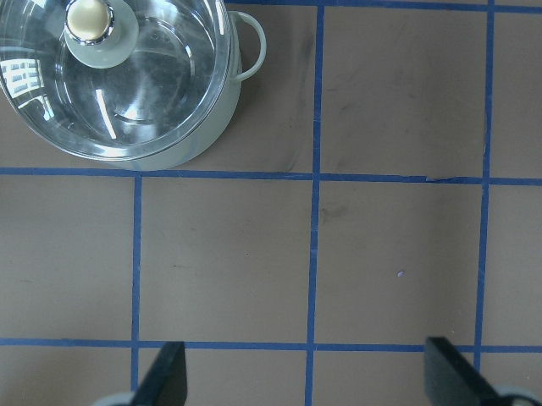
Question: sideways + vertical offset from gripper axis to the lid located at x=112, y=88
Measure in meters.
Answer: Left 0.205 meters, up 0.166 meters

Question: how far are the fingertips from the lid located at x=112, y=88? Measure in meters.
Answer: Approx. 0.419 meters

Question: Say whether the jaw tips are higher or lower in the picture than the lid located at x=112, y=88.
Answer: Lower

